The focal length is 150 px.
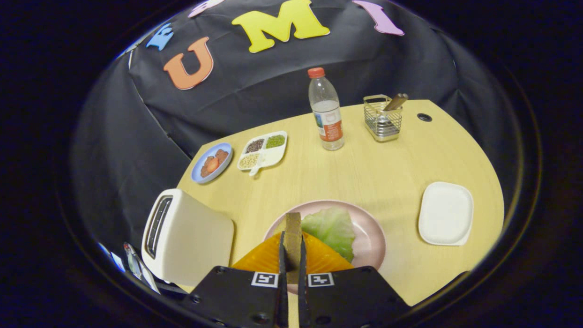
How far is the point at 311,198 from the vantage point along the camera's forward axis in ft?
1.019

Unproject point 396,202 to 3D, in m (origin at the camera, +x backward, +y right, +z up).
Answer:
(-0.229, 0.202, -0.085)

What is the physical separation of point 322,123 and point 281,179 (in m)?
0.186

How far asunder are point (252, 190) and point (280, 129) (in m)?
0.305

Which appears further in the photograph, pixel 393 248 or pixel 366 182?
pixel 366 182

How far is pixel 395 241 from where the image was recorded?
0.177 metres

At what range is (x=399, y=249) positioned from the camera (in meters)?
0.161

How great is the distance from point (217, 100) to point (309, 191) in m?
0.670

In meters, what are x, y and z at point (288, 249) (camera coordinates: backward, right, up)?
(-0.105, -0.003, -0.081)

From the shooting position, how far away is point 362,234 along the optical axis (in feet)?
0.676

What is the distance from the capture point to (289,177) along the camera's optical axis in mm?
376

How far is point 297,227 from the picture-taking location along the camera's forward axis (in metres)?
0.132

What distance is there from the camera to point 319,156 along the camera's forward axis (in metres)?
0.395

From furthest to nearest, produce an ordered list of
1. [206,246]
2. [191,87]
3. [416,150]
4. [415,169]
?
[191,87] > [416,150] > [415,169] > [206,246]

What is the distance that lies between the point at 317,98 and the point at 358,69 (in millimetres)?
448

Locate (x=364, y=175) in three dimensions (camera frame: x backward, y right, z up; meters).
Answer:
(-0.306, 0.161, -0.027)

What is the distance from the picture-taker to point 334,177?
329mm

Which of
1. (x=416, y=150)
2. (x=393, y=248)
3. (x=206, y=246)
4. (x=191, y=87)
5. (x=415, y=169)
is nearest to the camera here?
(x=393, y=248)

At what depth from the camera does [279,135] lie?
19.95 inches

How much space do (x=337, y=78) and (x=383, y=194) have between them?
1.869 feet

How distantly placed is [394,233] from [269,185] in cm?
31.1

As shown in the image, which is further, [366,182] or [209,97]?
[209,97]

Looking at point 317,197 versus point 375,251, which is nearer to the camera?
point 375,251
